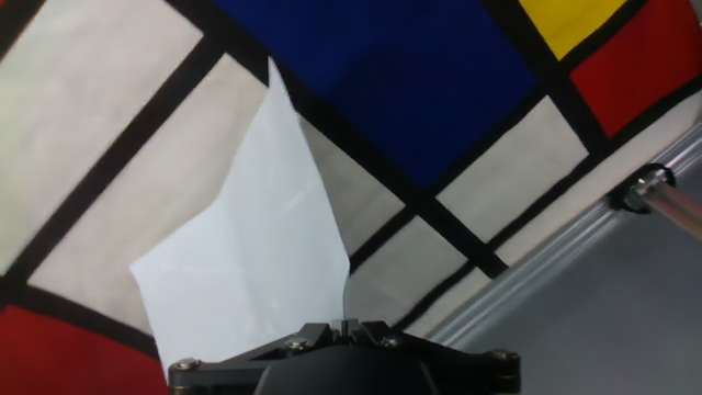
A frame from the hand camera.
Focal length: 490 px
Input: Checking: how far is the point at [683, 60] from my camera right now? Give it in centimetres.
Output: 52.4
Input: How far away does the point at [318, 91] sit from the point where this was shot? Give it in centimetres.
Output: 44.3
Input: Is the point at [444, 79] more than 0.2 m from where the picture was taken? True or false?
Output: True
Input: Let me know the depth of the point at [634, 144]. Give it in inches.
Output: 22.3
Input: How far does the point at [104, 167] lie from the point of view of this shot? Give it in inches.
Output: 16.9
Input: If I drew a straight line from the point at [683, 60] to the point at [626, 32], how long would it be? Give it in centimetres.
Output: 8.8
